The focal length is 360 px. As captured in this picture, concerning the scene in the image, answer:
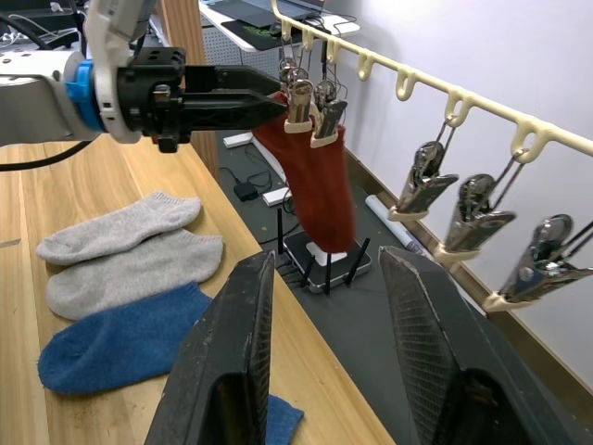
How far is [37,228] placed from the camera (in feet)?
1.43

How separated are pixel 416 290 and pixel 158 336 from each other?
31.6 cm

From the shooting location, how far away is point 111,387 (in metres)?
0.31

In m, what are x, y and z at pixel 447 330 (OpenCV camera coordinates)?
(0.027, 0.020, 0.064)

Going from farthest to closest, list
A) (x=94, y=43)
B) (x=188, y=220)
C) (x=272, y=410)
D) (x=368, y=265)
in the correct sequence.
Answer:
1. (x=368, y=265)
2. (x=188, y=220)
3. (x=272, y=410)
4. (x=94, y=43)

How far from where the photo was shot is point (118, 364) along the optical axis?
31.5 cm

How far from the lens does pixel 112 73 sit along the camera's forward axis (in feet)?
0.74

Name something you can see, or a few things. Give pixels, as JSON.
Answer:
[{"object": "rust-red sock", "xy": [309, 176]}]

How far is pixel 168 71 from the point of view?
0.23m

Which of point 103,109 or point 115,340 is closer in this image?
point 103,109

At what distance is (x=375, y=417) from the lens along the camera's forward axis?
11.84 inches

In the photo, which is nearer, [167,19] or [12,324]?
[12,324]

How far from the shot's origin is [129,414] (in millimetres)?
294

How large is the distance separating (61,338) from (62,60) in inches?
9.46

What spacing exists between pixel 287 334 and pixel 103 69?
266mm

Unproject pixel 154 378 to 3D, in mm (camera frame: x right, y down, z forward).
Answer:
(-126, 139, 315)

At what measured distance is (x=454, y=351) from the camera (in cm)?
6.1

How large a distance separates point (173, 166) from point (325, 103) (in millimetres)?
314
